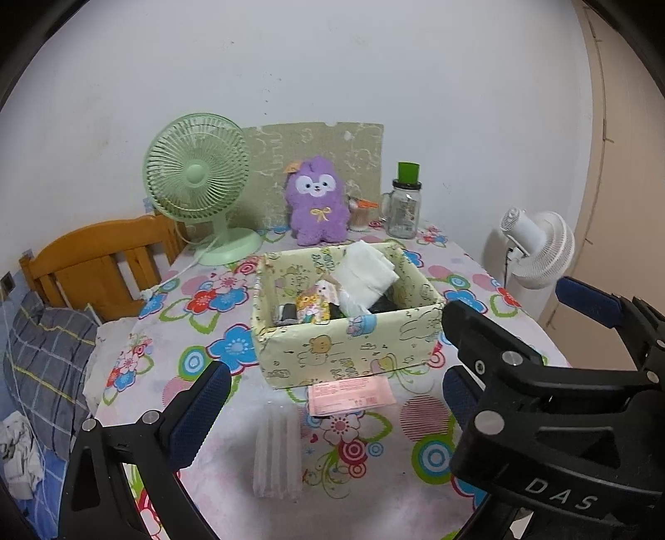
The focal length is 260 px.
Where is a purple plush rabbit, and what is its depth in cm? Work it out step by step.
Position in the image: (315, 192)
Opposite edges: (290, 206), (343, 196)
Size in the image = √((343 - 290)² + (206 - 196)²) = 54 px
Real size ≈ 12.6 cm
Depth = focal length · real size / size in the image = 260 · 12.6 / 54 = 60.7 cm
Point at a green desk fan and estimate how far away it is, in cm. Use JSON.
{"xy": [197, 163], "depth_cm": 35.6}
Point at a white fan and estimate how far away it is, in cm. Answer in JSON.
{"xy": [543, 239], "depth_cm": 61.2}
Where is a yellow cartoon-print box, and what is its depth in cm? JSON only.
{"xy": [296, 355], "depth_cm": 23.3}
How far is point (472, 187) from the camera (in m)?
0.705
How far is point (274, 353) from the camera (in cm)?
22.7
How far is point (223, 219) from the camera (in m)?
0.534
